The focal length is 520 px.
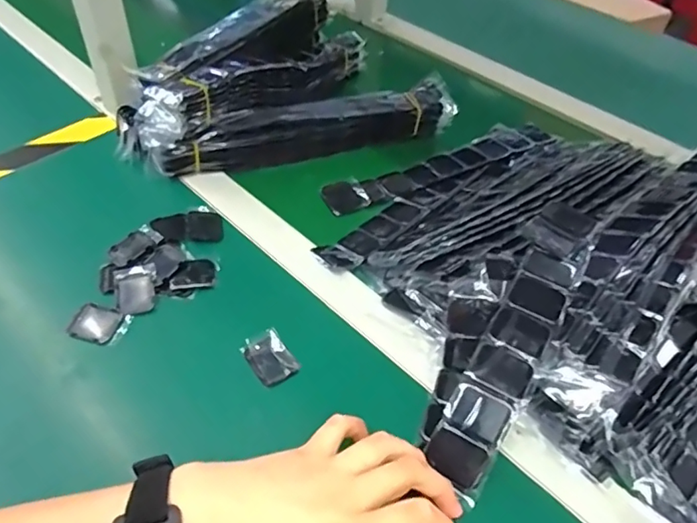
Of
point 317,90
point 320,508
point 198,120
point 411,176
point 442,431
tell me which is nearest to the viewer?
point 320,508

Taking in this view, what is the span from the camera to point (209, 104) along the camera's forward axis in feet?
1.72

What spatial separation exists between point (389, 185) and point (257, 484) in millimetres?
365

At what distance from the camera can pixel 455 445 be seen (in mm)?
356

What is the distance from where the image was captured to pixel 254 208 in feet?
1.76

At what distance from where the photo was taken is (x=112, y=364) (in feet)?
1.34

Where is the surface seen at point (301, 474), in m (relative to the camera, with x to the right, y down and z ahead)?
(-0.028, 0.127, 0.308)

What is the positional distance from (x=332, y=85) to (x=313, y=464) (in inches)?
20.79

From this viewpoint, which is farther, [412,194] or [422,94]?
[422,94]

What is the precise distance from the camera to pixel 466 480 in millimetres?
350

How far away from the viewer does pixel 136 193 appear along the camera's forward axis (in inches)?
25.62

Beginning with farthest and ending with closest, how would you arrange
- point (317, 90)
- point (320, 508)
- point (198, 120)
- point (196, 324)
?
point (317, 90)
point (198, 120)
point (196, 324)
point (320, 508)

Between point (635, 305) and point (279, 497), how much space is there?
287 millimetres

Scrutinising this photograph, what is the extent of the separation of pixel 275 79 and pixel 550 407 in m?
0.46

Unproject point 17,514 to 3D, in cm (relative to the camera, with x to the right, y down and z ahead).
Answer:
(-18.5, 14.2, 28.1)

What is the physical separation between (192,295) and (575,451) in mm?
323

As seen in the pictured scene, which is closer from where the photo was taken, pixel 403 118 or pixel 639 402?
pixel 639 402

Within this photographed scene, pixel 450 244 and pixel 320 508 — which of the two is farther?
pixel 450 244

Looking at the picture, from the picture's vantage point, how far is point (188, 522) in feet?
0.88

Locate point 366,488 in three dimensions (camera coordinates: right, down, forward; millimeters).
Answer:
(11, 135, 308)

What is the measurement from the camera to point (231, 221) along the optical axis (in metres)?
0.52

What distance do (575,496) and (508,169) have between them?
356 millimetres

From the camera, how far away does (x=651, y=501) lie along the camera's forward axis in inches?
13.87
